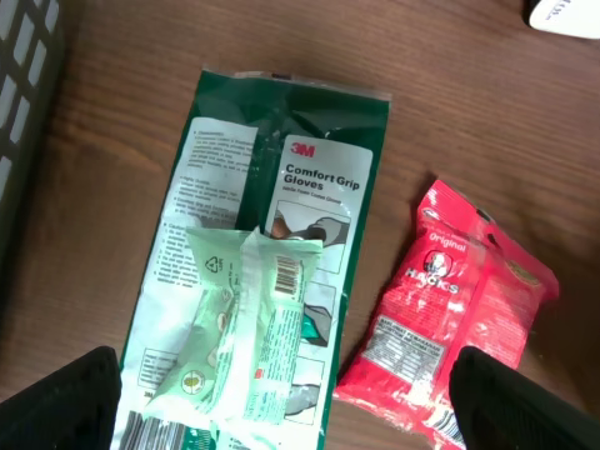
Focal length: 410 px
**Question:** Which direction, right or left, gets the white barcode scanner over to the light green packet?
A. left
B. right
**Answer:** A.

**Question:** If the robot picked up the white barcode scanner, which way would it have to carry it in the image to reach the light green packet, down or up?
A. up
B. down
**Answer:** B.

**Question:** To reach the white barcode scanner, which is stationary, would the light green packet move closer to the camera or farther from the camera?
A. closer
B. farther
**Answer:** B.

